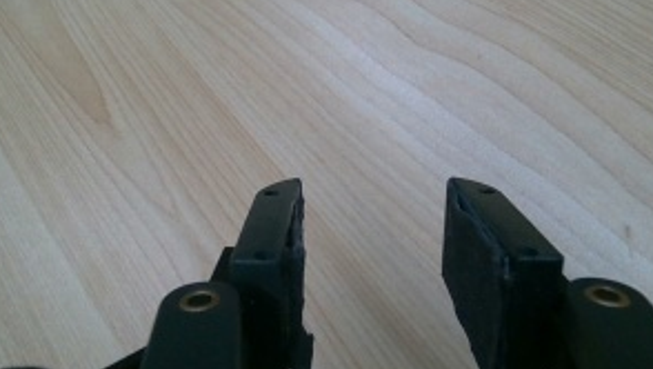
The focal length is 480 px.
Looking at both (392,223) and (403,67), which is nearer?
(392,223)

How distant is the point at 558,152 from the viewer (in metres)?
0.15

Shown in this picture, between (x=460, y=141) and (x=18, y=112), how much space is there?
17.4 cm

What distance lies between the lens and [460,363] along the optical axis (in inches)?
5.36

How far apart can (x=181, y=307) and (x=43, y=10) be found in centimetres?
20.7

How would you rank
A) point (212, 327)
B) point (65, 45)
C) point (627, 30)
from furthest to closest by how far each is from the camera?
1. point (65, 45)
2. point (627, 30)
3. point (212, 327)

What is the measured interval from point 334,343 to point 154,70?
0.416 feet

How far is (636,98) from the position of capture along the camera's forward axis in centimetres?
15.8

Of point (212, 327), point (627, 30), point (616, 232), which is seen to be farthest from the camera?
point (627, 30)

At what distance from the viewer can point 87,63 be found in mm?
200

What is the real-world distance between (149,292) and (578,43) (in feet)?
0.56

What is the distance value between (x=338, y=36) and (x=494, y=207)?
12.1 cm

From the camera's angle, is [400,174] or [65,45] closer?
[400,174]

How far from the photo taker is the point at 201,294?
0.230 ft

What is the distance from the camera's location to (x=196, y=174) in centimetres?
17.2

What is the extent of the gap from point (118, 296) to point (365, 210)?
8.6 cm

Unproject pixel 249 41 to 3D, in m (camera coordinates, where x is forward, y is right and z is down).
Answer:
(0.192, -0.030, -0.057)

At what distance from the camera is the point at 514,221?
3.17 inches

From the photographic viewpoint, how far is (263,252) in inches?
2.94

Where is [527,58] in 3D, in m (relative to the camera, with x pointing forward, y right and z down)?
(0.170, 0.072, -0.045)

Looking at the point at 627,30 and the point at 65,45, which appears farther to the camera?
the point at 65,45

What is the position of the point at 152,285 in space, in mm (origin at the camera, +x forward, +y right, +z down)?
(159, -57, 33)

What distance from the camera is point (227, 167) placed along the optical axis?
171 millimetres
